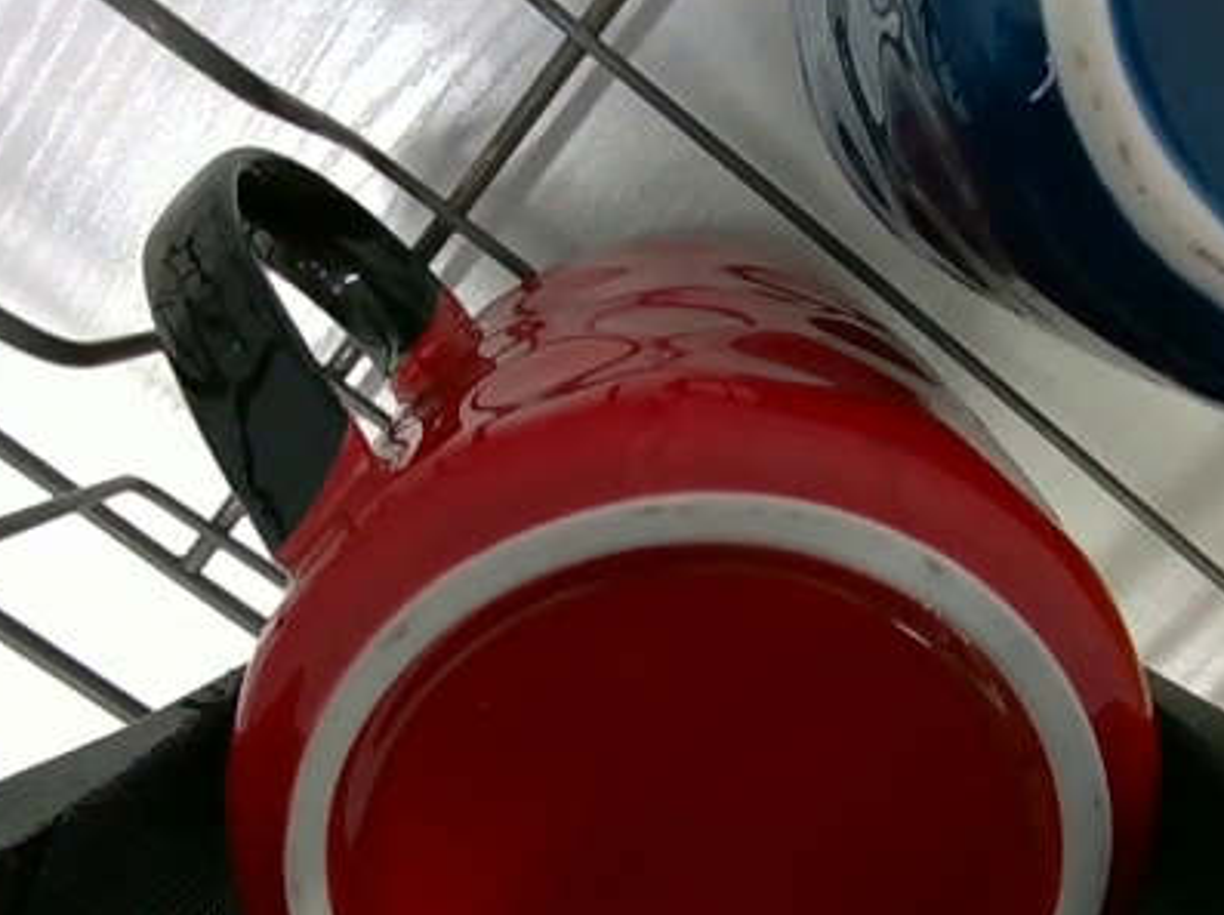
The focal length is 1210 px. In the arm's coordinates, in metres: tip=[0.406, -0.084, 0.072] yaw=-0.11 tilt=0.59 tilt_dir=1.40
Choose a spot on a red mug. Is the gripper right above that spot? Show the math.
Red mug: pixel (692, 753)
Where the gripper would land: (673, 661)
Error right in the picture ~ 0.001 m
Error up in the picture ~ 0.012 m (as if seen from straight overhead; perspective puts the point's pixel below the landing spot)
Picture right, in the arm's axes = (cos(yaw), sin(yaw)) = (cos(-0.11), sin(-0.11)) = (0.994, -0.110)
Picture up, in the arm's axes = (-sin(yaw), cos(yaw)) = (0.110, 0.994)
Move = error right * picture right + error up * picture up = 0.001 * (0.994, -0.110) + 0.012 * (0.110, 0.994) = (0.002, 0.012) m
Goal = tip + move = (0.406, -0.084) + (0.002, 0.012) = (0.408, -0.072) m
Distance to move = sqrt(0.002**2 + 0.012**2) = 0.012 m
Lined up (within 0.02 m)? 0.012 < 0.02, so yes
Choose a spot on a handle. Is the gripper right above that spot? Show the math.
Handle: pixel (269, 457)
Where the gripper would land: (673, 661)
Error right in the picture ~ -0.038 m
Error up in the picture ~ 0.034 m
Picture right, in the arm's axes = (cos(yaw), sin(yaw)) = (cos(-0.11), sin(-0.11)) = (0.994, -0.110)
Picture up, in the arm's axes = (-sin(yaw), cos(yaw)) = (0.110, 0.994)
Move = error right * picture right + error up * picture up = -0.038 * (0.994, -0.110) + 0.034 * (0.110, 0.994) = (-0.034, 0.038) m
Goal = tip + move = (0.406, -0.084) + (-0.034, 0.038) = (0.372, -0.046) m
Distance to move = sqrt((-0.034)**2 + 0.038**2) = 0.051 m
Lined up (within 0.02 m)? 0.051 >= 0.02, so no
